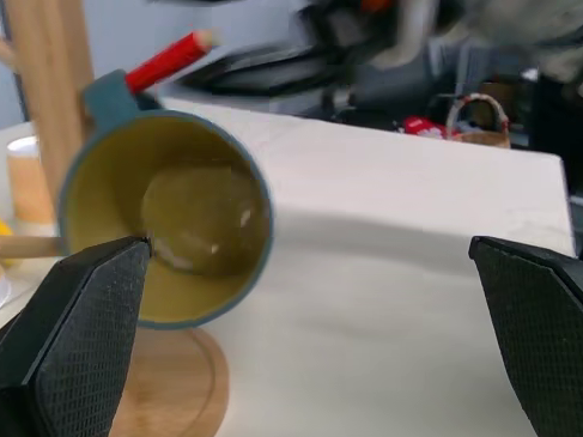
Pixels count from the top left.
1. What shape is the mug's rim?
The rim is round.
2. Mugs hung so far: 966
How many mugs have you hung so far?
966 mugs
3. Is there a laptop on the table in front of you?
No, there isn't.
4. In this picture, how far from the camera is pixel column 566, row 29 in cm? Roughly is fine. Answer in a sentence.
Pixel column 566, row 29 sits about 24 centimeters away.
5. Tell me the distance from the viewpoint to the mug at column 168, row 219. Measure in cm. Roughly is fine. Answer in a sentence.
It's roughly 23 centimeters from the lens.
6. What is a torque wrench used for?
It is used to tighten a bolt or nut to a specific torque.
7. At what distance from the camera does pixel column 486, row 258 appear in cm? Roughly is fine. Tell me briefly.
About 10 centimeters from the camera.
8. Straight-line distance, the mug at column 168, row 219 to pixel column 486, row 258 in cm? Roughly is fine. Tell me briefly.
Around 16 centimeters.
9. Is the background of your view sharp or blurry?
The background is blurry.
